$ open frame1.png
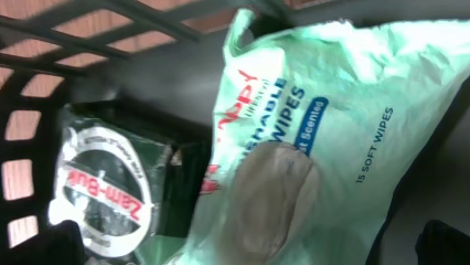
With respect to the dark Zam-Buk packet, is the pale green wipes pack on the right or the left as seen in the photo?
Right.
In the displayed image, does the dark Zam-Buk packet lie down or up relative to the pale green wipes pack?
Down.
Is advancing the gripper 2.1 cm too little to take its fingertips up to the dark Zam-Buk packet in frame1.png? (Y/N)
Y.
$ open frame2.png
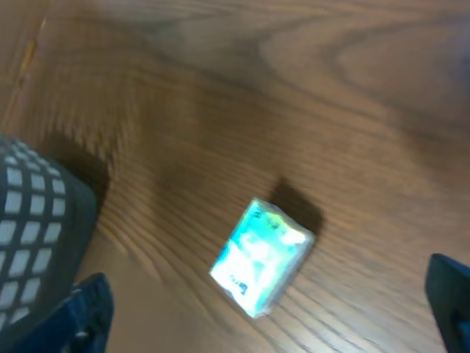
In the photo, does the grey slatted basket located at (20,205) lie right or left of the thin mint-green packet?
Left.
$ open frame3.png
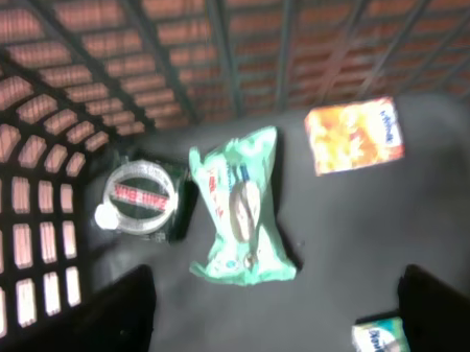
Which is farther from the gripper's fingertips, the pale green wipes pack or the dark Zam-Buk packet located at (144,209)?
The dark Zam-Buk packet.
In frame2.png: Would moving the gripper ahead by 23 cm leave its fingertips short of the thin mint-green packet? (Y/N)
N.
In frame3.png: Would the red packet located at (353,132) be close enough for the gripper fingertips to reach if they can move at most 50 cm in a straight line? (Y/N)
Y.
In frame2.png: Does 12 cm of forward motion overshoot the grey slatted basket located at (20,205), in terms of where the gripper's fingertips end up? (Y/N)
N.
